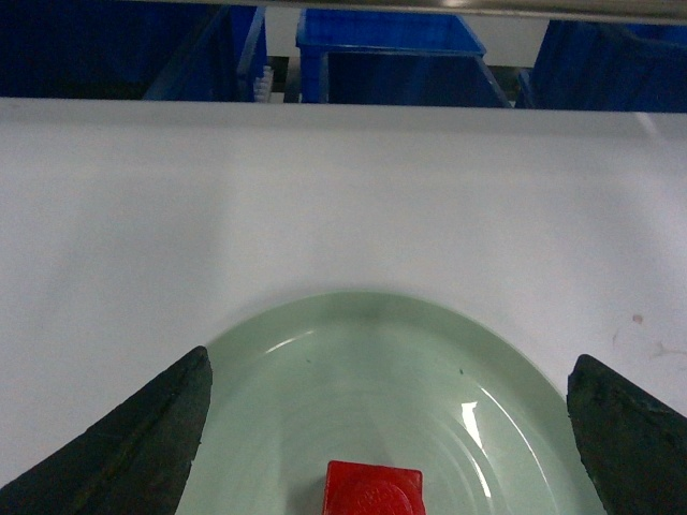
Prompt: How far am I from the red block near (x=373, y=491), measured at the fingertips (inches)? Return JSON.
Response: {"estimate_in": 1.6}

